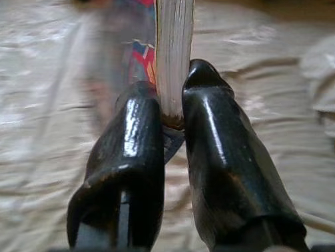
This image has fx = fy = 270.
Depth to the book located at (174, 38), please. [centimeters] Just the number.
7.4
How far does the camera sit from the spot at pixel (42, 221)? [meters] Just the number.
0.426
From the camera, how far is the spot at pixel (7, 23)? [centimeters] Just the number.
85.9
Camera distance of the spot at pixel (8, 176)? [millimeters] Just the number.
485
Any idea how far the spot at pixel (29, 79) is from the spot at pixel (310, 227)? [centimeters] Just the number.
67.9
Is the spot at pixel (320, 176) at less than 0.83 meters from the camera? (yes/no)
Yes.
